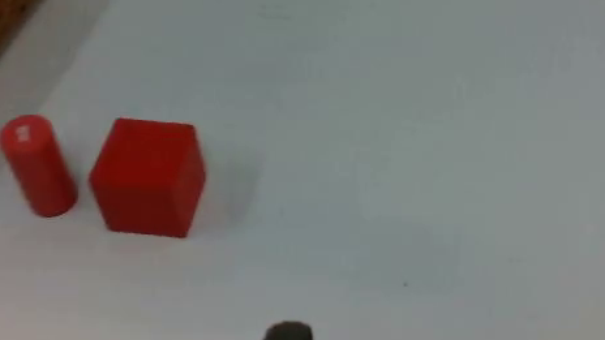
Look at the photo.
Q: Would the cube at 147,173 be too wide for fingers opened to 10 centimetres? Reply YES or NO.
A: NO.
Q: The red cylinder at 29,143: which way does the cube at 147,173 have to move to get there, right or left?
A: Left.
